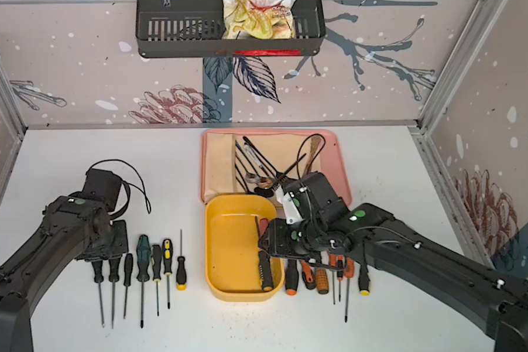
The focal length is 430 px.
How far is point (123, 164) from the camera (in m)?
0.771
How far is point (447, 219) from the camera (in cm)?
103.2
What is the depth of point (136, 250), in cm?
96.2
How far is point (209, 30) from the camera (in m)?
1.082
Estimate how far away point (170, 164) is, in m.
1.135
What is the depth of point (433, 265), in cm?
51.7
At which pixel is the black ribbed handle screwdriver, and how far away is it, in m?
(127, 282), 0.921 m
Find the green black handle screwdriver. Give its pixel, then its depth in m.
(143, 277), 0.917 m
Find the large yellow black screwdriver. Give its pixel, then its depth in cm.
(168, 267), 94.3 cm
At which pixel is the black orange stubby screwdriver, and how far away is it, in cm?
(292, 278), 90.9 cm
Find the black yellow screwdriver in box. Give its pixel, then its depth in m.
(157, 275), 0.930 m
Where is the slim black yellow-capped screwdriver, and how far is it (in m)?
(182, 286), 0.907 m
